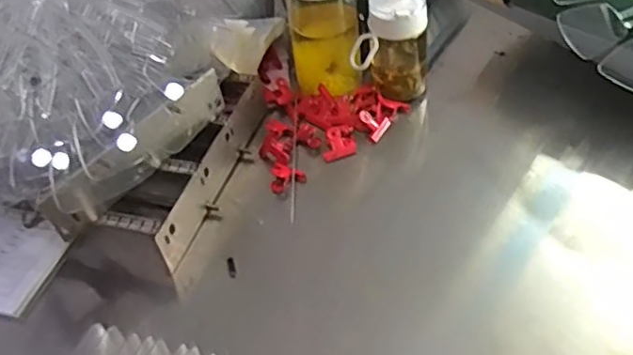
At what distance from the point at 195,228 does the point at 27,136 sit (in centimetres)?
19.7

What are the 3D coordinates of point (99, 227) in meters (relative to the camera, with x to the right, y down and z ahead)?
(-0.201, 0.044, 0.602)

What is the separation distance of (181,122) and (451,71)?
479 millimetres

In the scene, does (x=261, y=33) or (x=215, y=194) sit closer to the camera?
(x=215, y=194)

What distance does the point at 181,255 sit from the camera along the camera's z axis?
63.6 centimetres

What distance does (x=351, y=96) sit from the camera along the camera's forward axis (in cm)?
76.4

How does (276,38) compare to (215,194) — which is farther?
(276,38)

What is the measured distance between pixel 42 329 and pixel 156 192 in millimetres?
166

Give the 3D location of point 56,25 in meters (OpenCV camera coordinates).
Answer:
(-0.212, -0.127, 0.511)

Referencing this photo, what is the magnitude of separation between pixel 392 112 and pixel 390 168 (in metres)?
0.143

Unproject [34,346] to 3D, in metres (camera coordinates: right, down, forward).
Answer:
(-0.254, 0.149, 0.607)

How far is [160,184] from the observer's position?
0.688 meters

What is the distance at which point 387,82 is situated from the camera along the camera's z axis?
75.8 cm

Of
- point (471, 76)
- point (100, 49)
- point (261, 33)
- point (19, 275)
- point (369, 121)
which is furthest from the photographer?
point (471, 76)

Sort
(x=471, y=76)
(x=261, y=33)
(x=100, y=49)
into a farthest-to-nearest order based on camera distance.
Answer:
(x=471, y=76), (x=261, y=33), (x=100, y=49)

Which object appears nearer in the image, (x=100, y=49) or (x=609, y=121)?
(x=100, y=49)

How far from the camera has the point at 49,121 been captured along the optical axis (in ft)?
1.681

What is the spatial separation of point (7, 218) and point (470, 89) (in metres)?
0.613

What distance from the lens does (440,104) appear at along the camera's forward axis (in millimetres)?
905

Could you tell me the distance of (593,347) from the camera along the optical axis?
518 mm

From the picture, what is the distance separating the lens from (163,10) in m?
0.558

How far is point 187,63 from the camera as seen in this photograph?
2.087 feet

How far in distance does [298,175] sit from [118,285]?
0.223 meters
